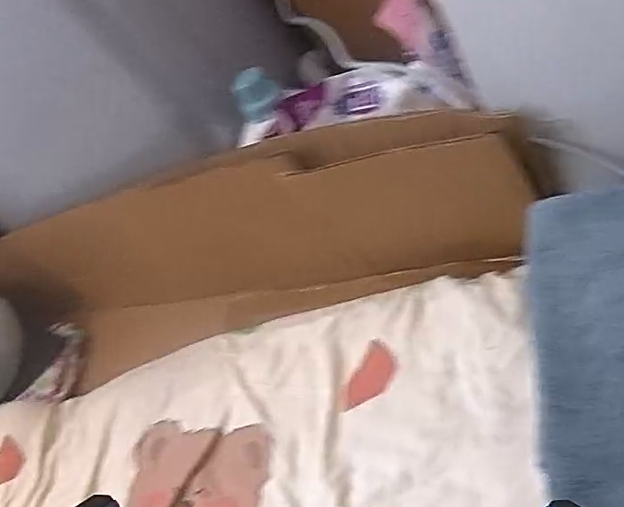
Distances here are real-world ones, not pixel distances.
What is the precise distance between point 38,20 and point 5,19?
0.044 metres

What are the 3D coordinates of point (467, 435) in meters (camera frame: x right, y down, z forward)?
(0.144, 0.167, 0.583)

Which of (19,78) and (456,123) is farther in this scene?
(19,78)

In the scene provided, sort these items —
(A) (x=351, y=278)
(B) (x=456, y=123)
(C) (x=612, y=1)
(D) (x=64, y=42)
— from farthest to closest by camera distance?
(A) (x=351, y=278) > (D) (x=64, y=42) > (B) (x=456, y=123) > (C) (x=612, y=1)

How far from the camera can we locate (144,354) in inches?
36.05

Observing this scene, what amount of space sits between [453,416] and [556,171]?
25.4 centimetres

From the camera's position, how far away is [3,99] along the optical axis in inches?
29.39

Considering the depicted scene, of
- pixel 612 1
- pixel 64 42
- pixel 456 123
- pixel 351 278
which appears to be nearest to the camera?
pixel 612 1

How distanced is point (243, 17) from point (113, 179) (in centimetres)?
26.4

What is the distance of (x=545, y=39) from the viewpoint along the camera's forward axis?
1.609 feet

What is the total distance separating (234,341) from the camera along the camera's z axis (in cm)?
81.0

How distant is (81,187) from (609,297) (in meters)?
0.666

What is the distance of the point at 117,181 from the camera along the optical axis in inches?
32.13

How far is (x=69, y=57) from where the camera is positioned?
68.3 centimetres

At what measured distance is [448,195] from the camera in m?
0.612

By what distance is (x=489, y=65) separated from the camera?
525 mm

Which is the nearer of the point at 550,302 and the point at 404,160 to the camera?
the point at 550,302

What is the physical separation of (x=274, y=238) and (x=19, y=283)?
50.4cm

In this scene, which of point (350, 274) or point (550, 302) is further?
point (350, 274)

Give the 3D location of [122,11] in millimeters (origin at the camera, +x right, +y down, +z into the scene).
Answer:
(-206, -267, 669)

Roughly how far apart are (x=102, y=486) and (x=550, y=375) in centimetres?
58.8

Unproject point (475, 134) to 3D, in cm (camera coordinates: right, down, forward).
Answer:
(13.8, -10.4, 55.2)

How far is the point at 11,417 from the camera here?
0.874 meters
